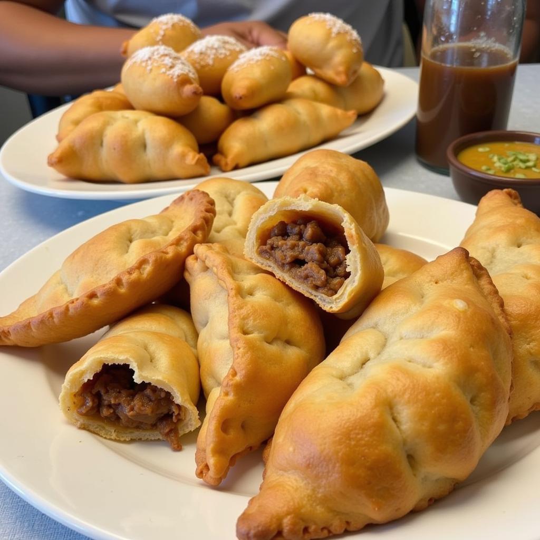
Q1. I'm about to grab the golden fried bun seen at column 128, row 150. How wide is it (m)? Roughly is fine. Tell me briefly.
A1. Somewhere near 0.05 m.

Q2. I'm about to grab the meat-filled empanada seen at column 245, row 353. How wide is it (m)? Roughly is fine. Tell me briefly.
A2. Somewhere near 0.06 m.

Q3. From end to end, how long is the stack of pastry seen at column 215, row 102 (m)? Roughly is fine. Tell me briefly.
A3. 0.22 m or so.

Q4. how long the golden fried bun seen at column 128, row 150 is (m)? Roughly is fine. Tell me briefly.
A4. Around 0.10 m, longest side.

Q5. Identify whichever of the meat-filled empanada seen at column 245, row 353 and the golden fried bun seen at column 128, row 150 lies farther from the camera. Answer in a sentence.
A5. That's the golden fried bun.

